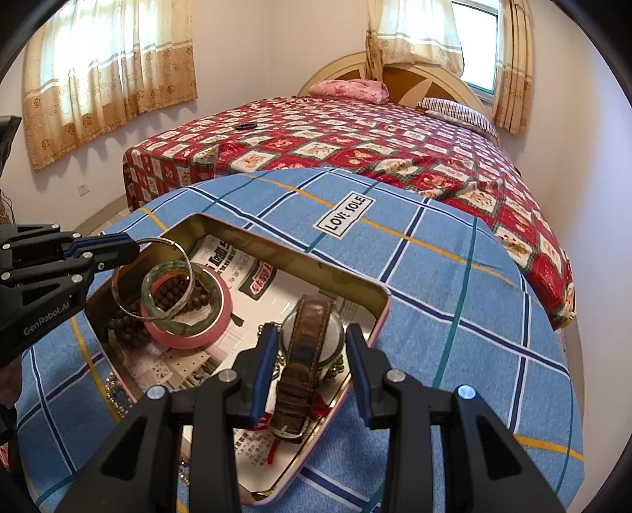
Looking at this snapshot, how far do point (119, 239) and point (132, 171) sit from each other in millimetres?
1068

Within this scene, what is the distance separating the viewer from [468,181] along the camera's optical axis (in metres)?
0.387

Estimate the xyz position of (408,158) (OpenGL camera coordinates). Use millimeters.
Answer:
(216, 239, -449)

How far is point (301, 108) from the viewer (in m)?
1.116

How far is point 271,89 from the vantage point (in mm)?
2144

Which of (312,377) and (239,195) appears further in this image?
(239,195)

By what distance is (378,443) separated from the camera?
116 millimetres

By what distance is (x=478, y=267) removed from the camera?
21.1 cm

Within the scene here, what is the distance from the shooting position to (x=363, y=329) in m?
0.177

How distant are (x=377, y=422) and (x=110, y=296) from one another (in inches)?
8.59

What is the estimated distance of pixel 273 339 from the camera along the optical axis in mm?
101

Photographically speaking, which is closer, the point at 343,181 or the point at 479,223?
the point at 479,223

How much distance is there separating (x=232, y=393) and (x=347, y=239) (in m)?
0.206

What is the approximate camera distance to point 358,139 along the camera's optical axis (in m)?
0.549

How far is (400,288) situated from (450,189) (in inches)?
9.98

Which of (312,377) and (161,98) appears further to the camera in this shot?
(161,98)

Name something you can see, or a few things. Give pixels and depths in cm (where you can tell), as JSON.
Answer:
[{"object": "pink bowl", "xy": [224, 307], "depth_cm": 18.1}, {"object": "watch", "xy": [306, 347], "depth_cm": 11.2}, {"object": "bed", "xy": [355, 150], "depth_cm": 46.1}, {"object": "silver bangle", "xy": [158, 276]}, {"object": "red cord", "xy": [270, 455]}]

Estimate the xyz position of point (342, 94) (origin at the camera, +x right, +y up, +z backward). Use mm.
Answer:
(260, 1338, -1488)
